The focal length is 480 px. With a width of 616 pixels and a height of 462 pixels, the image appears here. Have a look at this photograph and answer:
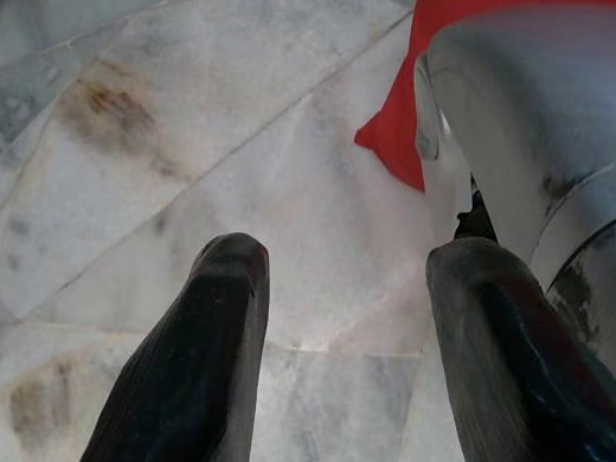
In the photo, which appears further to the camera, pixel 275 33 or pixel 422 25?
pixel 275 33

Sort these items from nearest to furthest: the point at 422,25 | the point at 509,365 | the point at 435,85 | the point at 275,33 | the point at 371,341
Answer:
the point at 509,365 → the point at 435,85 → the point at 422,25 → the point at 371,341 → the point at 275,33

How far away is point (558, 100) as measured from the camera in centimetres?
12.9

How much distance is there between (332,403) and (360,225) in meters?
0.210

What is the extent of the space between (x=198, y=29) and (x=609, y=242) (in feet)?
2.193

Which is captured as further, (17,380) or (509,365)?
(17,380)

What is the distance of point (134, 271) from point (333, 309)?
0.882 feet

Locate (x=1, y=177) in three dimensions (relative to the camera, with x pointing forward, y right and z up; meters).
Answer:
(0.704, -0.449, 0.079)

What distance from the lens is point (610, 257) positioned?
4.10 inches

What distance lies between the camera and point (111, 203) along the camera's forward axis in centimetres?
65.5

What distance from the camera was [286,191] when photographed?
60.4cm

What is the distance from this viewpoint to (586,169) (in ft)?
0.367

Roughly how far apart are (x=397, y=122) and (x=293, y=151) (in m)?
0.160

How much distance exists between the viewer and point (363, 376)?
550 mm

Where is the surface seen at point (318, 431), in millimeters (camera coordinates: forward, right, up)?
(552, 12, -231)

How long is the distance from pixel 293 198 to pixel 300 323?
0.507 ft

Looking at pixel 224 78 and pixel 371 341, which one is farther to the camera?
pixel 224 78

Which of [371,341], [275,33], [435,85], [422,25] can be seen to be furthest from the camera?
[275,33]

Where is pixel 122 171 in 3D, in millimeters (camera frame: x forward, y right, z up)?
(660, -254, 82)

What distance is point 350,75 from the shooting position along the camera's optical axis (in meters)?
0.604

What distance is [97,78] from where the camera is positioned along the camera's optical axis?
696 millimetres

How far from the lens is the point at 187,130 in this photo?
0.648 m

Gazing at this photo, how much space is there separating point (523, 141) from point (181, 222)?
544 millimetres
